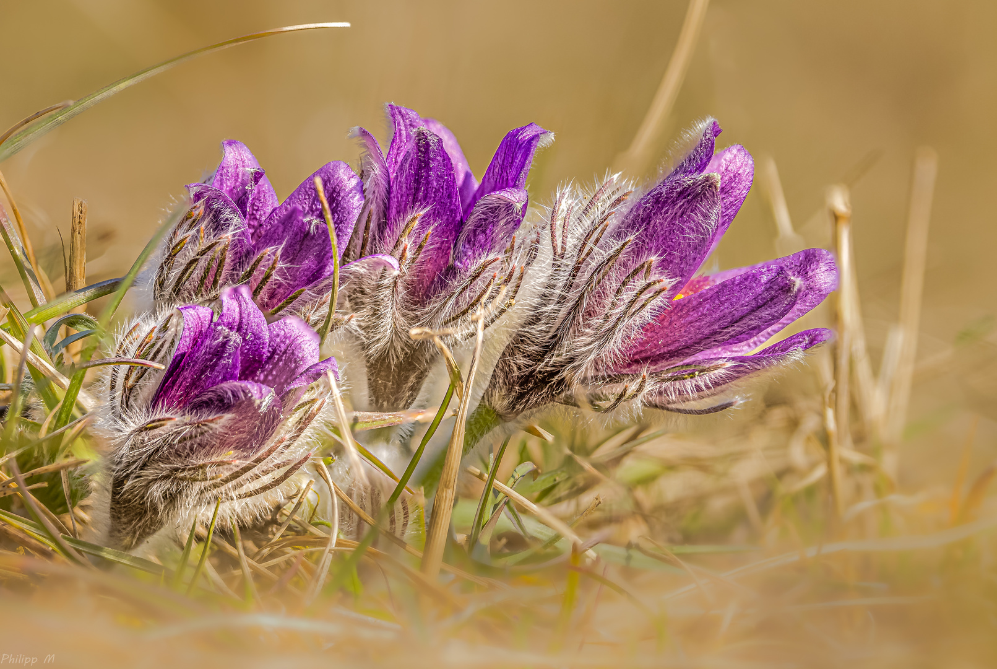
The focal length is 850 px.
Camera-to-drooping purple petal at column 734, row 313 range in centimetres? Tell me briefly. Maybe 9.7 centimetres.
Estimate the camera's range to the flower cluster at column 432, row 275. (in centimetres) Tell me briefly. Approximately 10.4 centimetres.
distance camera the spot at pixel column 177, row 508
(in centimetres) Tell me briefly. 9.2 centimetres from the camera.
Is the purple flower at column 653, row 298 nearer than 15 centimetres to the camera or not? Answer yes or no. Yes
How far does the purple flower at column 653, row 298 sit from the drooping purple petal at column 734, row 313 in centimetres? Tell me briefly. Around 1.0 centimetres.
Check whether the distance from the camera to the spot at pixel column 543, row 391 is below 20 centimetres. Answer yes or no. Yes
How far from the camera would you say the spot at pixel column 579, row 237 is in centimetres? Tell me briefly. 10.3 centimetres, roughly.
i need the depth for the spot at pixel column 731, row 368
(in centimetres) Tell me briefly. Around 9.9 centimetres.
